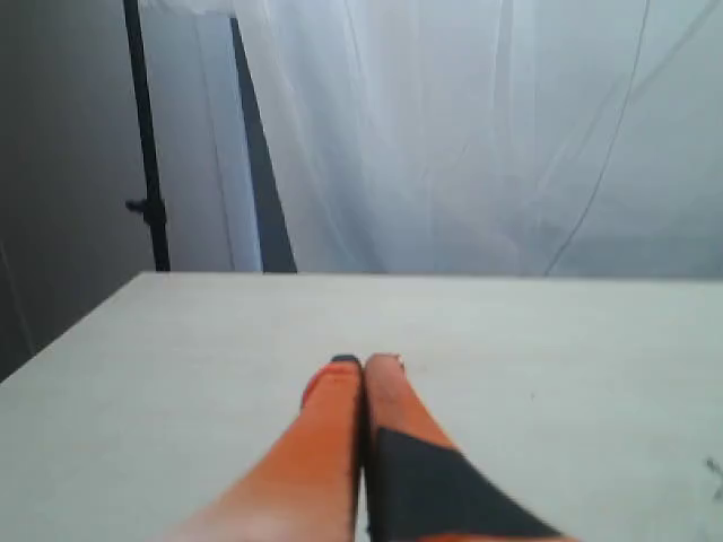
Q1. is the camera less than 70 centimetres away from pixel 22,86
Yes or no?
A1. no

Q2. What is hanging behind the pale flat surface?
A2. A translucent whitish sheet

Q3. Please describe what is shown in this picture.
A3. An orange and black gripper extends over a pale tabletop, with a translucent whitish sheet hanging behind it and a black pole standing at the left.

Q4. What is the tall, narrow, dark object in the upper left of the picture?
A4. A black pole

